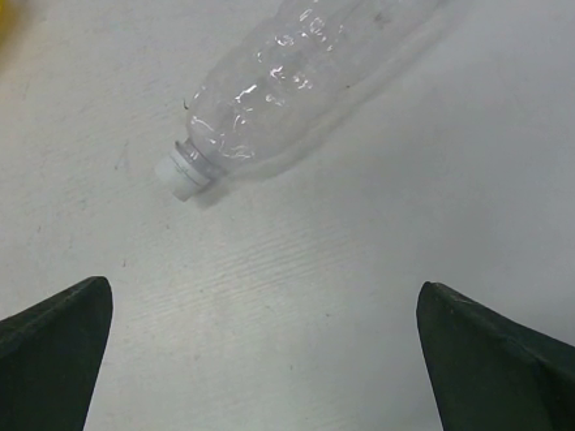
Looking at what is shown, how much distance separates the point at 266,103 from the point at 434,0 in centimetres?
13.8

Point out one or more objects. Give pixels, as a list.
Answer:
- clear bottle (316, 61)

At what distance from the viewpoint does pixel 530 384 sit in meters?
0.09

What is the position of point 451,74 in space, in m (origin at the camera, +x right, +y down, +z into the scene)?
(0.103, -0.089, 0.327)

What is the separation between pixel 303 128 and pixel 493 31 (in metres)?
0.14

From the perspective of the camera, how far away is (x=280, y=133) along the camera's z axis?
31.5 cm

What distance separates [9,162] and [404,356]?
305 millimetres

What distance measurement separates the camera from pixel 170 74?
360 mm

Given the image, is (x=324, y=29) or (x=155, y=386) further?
(x=155, y=386)

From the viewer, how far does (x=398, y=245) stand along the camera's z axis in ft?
1.02

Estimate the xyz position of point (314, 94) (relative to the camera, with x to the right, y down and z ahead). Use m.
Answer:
(0.017, -0.076, 0.323)

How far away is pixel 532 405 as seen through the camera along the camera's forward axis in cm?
8.6

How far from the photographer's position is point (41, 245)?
0.35 meters

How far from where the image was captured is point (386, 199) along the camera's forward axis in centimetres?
31.9

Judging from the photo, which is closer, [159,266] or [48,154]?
[159,266]

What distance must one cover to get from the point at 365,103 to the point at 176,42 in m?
0.14

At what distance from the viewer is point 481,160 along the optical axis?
1.030ft

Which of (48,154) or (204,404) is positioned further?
(48,154)
